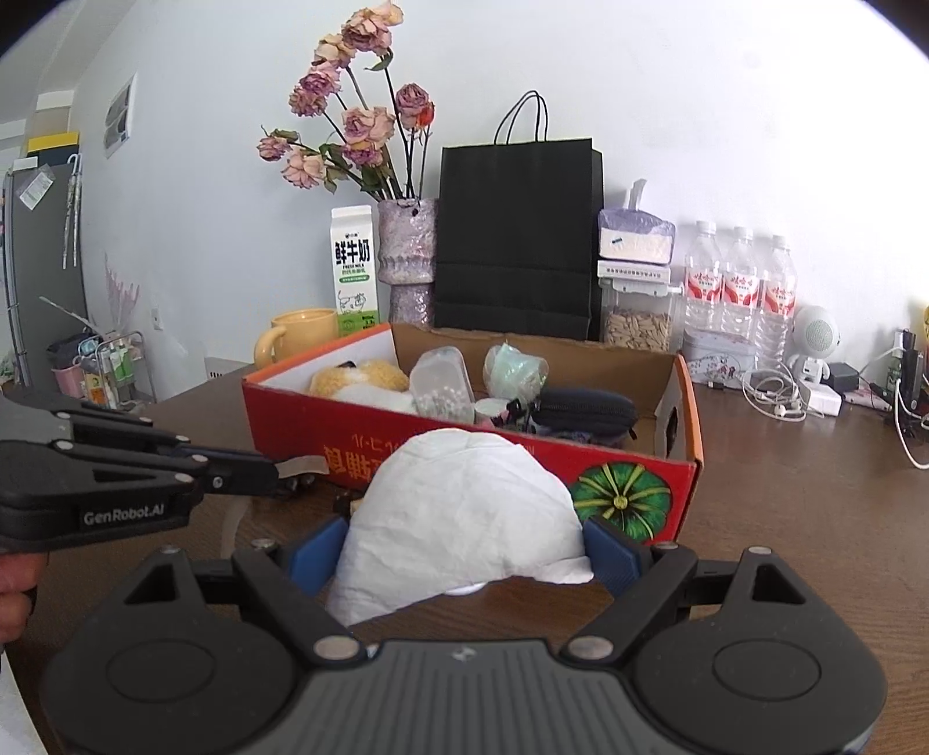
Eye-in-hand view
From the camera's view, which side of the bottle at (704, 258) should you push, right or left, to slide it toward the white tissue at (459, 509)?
Right.
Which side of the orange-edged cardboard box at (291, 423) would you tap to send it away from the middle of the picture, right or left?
Right.
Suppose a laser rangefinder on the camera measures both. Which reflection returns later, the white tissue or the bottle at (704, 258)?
The bottle.
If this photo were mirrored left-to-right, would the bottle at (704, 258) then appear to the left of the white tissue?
Yes.
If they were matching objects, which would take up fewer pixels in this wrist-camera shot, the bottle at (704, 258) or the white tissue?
The bottle.
